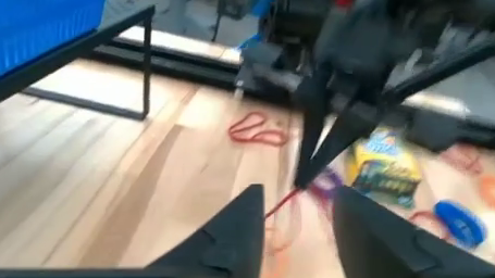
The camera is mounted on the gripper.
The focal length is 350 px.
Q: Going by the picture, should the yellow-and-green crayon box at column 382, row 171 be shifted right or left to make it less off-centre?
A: left
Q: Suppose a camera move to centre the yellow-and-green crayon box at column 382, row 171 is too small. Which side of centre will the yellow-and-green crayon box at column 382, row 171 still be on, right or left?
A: right
